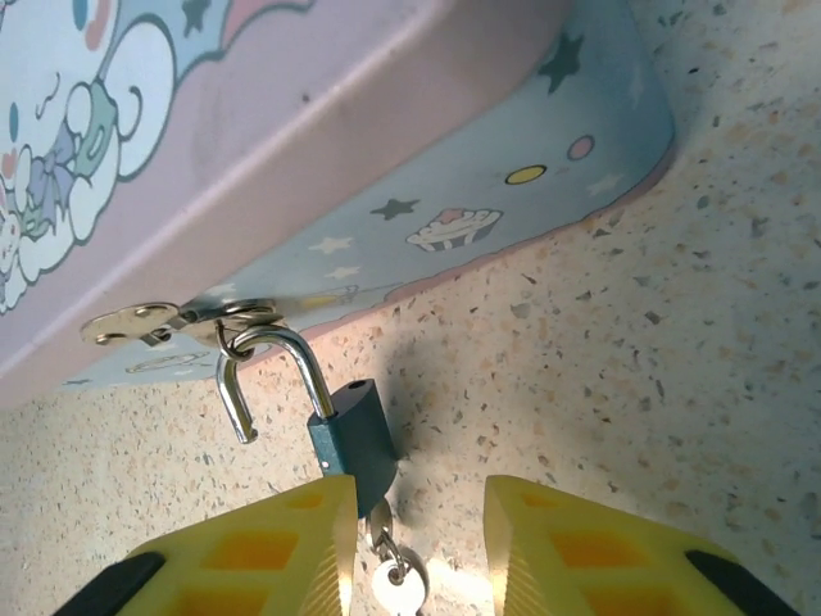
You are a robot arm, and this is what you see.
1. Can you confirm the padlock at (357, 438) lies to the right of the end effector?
nope
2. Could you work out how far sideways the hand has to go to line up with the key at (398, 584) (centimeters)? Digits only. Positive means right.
-0.5
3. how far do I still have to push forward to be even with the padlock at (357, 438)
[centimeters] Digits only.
2.2
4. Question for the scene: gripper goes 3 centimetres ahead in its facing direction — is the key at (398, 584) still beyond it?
nope
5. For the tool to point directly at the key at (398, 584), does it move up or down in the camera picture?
down
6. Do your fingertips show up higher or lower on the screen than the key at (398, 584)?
higher
